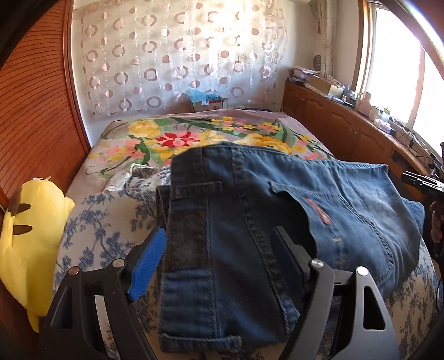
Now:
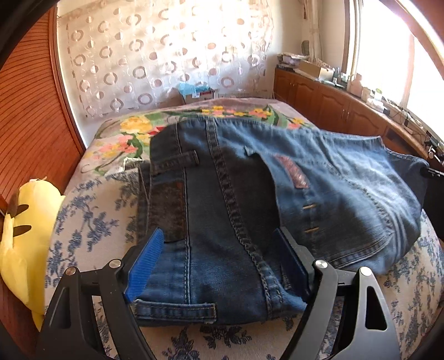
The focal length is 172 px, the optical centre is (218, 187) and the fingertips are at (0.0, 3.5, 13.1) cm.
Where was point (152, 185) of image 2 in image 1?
[172, 210]
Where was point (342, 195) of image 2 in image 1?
[357, 231]
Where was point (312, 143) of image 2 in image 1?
[328, 175]
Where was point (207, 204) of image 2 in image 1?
[230, 234]
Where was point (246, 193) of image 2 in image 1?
[270, 227]
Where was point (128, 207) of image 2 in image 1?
[144, 230]
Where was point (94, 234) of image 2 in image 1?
[108, 254]
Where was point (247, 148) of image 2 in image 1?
[272, 183]
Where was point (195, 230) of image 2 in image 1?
[218, 261]
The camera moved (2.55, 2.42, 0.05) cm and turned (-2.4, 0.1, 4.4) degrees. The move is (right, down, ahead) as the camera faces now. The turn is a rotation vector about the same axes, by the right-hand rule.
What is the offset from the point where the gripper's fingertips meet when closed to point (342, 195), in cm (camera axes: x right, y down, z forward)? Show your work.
Same point in image 1: (357, 231)
Lens distortion: too large to triangulate
Depth by eye: about 12.6 cm
Right of the camera: about 11.2 cm
Down from the camera: about 0.7 cm
From the fingertips = (right, down, depth) - fingertips = (11.2, 0.7, 12.6) - (0.0, 3.5, 13.1) = (11.2, -2.8, -0.5) cm
Would the fingertips close on that exact spot? no
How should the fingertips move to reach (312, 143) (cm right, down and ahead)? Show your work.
Same point in image 1: (328, 175)
Lens distortion: too large to triangulate
Depth by eye: about 21.7 cm
Right of the camera: about 13.7 cm
Down from the camera: about -6.4 cm
From the fingertips = (right, down, depth) - fingertips = (13.7, -6.4, 21.7) - (0.0, 3.5, 13.1) = (13.7, -9.9, 8.6) cm
Would the fingertips close on that exact spot? no
